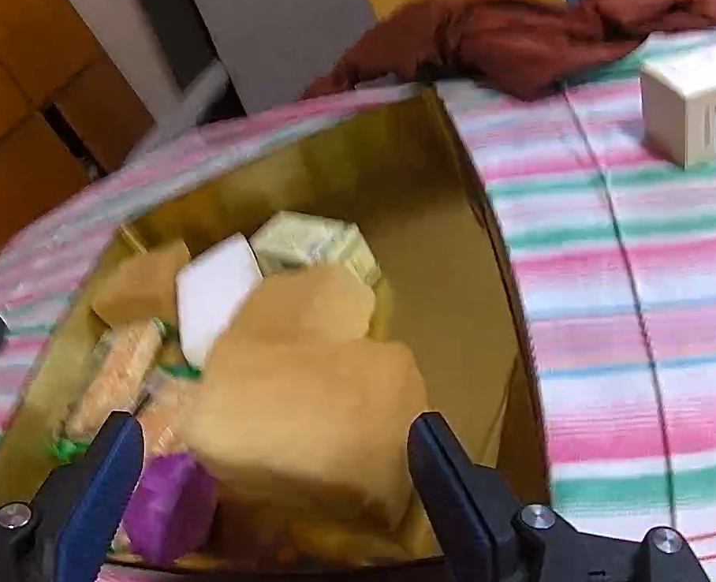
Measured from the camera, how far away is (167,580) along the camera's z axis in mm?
182

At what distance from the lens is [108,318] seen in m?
0.320

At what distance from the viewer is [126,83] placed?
1342 mm

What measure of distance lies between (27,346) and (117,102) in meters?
1.160

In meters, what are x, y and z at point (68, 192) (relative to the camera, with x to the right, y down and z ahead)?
(-0.757, -0.264, 1.098)

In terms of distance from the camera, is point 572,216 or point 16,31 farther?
point 16,31

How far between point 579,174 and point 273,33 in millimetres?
872

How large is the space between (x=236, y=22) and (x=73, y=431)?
0.968 metres

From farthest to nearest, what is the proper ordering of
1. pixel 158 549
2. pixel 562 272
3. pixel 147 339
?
1. pixel 147 339
2. pixel 562 272
3. pixel 158 549

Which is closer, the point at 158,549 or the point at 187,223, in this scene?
the point at 158,549

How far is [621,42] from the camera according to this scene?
335 millimetres

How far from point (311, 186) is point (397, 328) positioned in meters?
0.151

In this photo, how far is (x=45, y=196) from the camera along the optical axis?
1025 mm

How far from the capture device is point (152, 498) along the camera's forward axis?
0.513ft

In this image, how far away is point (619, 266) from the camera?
214 mm

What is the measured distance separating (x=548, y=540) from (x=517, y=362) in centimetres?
13.6

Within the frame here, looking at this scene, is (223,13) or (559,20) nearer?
(559,20)

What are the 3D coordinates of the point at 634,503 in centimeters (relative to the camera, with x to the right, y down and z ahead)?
(10.1, 7.3, 13.9)

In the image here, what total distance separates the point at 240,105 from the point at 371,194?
2.848 feet

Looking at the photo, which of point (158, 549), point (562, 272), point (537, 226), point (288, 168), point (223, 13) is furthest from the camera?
point (223, 13)

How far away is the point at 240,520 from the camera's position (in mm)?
185

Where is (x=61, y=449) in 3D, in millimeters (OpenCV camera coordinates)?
(-180, 101, 248)

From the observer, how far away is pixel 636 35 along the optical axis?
32.3 centimetres
